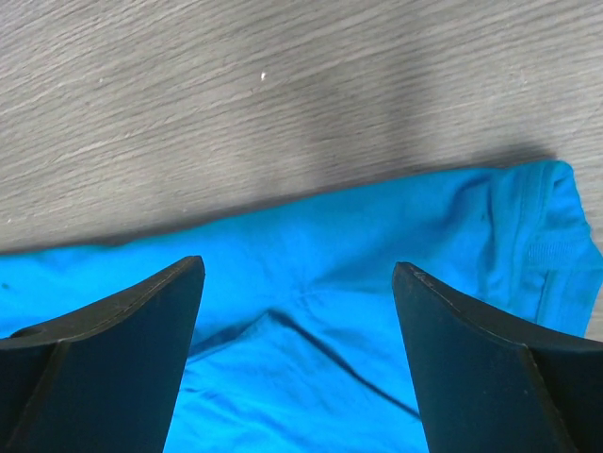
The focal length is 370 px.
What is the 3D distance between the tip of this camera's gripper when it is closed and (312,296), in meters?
0.07

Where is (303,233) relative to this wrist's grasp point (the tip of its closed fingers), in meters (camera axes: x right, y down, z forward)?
(0.003, -0.014, 0.046)

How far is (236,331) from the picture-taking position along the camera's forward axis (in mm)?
229

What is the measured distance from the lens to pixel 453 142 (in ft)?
0.55

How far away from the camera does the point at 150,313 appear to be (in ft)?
0.33

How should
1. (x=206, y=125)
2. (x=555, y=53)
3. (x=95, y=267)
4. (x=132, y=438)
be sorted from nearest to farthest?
(x=132, y=438) → (x=555, y=53) → (x=206, y=125) → (x=95, y=267)

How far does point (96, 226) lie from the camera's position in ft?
0.79

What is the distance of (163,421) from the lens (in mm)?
111

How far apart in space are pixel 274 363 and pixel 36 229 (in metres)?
0.19

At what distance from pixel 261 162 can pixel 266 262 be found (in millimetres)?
55

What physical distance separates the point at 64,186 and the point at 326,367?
0.663 feet

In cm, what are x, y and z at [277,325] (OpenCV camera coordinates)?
(-1.5, 5.9, 22.0)

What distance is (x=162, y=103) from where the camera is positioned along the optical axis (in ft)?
0.64

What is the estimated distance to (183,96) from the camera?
190 mm

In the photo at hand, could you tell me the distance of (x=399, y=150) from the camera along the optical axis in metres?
0.17

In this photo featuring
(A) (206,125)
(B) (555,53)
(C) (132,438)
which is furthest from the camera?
(A) (206,125)

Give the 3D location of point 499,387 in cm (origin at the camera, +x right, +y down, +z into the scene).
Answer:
(3.8, 3.1, 7.0)

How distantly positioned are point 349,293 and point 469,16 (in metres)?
0.14

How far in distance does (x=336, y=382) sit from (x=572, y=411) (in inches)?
7.34

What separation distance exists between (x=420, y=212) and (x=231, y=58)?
0.383ft

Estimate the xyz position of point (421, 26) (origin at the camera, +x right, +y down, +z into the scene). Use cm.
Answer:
(4.9, -8.2, 15.1)

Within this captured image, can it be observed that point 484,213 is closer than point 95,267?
Yes

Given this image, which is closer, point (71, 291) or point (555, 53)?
point (555, 53)

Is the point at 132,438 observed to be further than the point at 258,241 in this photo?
No

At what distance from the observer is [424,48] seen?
154 millimetres

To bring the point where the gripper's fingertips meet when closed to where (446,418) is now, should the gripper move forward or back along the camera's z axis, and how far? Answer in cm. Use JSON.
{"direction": "back", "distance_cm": 5.3}

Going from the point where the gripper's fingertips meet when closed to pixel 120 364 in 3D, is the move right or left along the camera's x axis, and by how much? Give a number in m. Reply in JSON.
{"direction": "left", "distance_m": 0.039}
